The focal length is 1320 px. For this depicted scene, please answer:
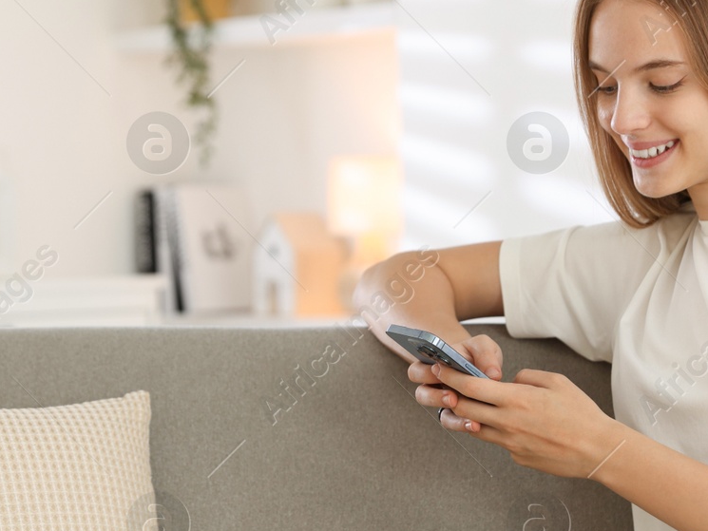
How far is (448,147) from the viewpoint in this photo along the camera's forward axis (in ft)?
10.9

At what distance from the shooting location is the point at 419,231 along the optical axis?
11.1 ft

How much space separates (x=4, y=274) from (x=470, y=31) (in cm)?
134

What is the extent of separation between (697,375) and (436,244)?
2.09m

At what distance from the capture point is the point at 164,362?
1.55 m

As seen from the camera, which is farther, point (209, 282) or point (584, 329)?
point (209, 282)

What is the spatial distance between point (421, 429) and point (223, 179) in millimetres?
2835

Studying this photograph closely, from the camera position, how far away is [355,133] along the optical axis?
4.08 m

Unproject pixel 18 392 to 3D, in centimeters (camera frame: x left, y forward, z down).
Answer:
(39, 153, 15)

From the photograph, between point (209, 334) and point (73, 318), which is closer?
point (209, 334)

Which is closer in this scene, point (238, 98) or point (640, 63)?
point (640, 63)

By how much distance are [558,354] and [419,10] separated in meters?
2.00

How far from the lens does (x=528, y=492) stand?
1.47 metres

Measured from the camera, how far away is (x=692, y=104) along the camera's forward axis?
131 centimetres

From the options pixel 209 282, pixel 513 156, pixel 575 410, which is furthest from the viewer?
pixel 209 282

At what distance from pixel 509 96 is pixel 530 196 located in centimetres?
25

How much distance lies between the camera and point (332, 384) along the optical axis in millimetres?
1529

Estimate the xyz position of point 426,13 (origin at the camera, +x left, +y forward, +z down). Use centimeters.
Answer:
(-18, 338, -64)

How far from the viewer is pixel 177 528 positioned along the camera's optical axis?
148cm

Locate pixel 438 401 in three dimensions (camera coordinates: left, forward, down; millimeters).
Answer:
(-85, 1320, 136)

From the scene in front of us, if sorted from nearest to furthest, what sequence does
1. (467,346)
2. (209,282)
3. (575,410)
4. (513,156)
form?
(575,410) < (467,346) < (513,156) < (209,282)

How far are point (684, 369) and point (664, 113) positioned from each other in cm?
26

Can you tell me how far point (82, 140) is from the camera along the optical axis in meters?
4.01
